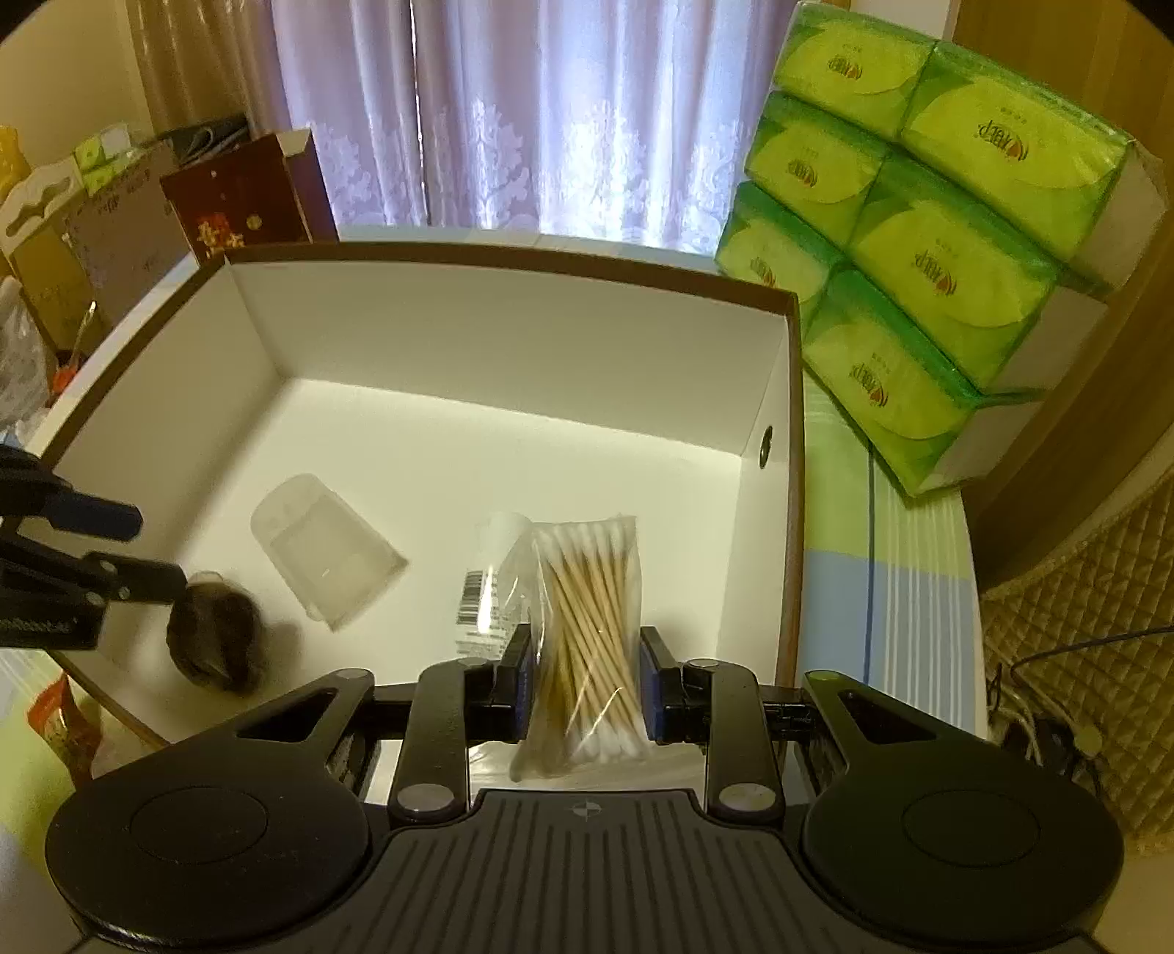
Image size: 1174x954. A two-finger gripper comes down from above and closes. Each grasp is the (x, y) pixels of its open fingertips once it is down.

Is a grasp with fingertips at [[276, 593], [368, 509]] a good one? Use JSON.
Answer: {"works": true}

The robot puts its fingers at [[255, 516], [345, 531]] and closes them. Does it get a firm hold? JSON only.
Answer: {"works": false, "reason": "finger_hits_object"}

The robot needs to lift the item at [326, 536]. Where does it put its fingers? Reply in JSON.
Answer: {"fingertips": [[274, 586], [362, 509]]}

